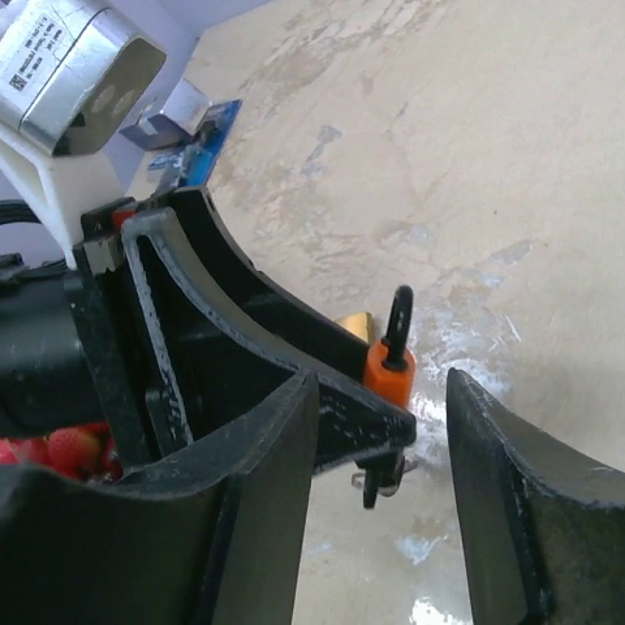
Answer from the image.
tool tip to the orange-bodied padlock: 5.0 centimetres.
